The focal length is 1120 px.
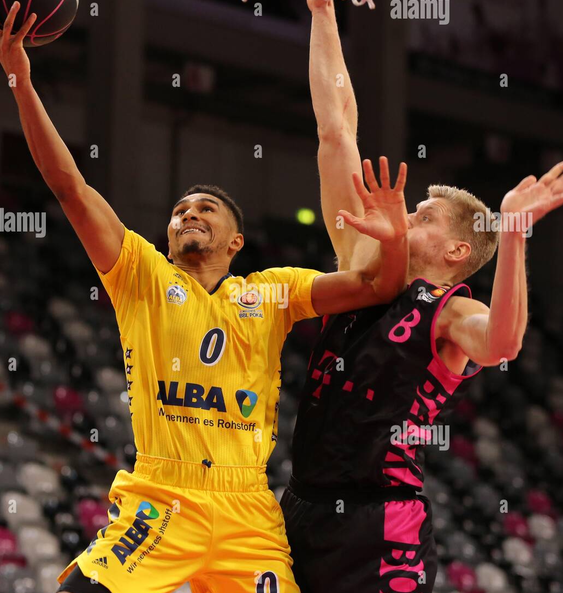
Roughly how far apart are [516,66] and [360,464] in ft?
48.9

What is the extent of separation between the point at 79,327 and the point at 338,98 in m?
8.25

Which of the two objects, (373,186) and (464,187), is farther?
(464,187)

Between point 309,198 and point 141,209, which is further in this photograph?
point 309,198

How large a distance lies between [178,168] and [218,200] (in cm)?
1362

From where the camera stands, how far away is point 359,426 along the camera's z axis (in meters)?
4.00

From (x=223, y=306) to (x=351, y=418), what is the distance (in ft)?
2.04

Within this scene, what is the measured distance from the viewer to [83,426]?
11017 mm

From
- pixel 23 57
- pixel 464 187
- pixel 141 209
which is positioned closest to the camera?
pixel 23 57

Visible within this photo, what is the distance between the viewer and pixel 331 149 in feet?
15.1

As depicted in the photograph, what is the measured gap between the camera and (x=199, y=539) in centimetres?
378

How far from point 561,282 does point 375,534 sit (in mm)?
16553

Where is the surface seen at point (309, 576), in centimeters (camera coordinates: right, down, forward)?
(10, 99, 394)

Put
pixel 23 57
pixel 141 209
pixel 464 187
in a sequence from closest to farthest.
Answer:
pixel 23 57 → pixel 141 209 → pixel 464 187

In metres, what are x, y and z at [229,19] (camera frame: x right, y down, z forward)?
(-0.71, -3.77, 15.32)

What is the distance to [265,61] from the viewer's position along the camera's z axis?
51.0ft

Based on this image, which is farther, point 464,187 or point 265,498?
point 464,187

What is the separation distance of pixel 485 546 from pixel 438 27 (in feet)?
27.4

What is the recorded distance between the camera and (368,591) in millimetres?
3842

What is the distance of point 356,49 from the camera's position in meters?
15.8

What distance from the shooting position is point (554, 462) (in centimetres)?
1439

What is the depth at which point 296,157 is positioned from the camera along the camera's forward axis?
63.0ft

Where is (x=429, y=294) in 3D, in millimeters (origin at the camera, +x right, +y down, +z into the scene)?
(536, -7, 4075)
